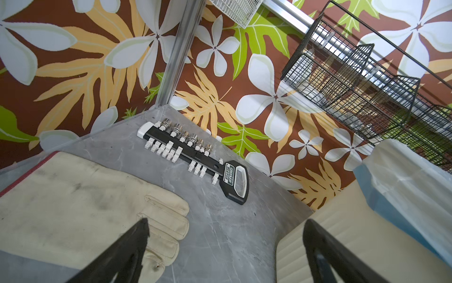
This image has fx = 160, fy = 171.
How far to the left or right of where the gripper is pointing is the beige glove in cm? Answer: left by 21.3
How far should I advance the hand so its fingertips are level with the beige glove in cm? Digits only. Answer: 10.9
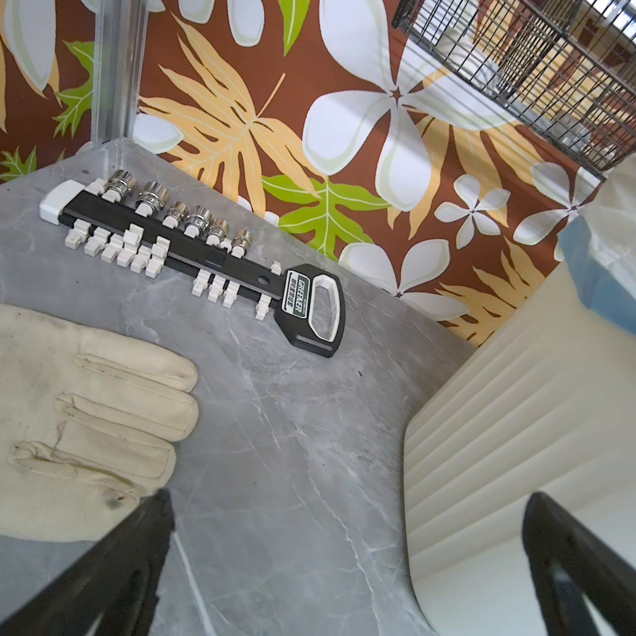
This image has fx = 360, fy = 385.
How far to the left or right of where the gripper is pointing is the cream glove in cm? Answer: left by 20.3
How far should I advance the hand so its fingertips are level with the cream glove in cm? Digits only. Answer: 11.0
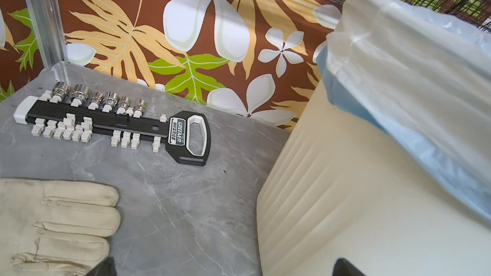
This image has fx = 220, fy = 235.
How far to the left or right of where the gripper is pointing is the beige glove in cm? Answer: left by 23.0
How far should I advance the hand so its fingertips are level with the beige glove in cm? Digits only. Answer: 11.1
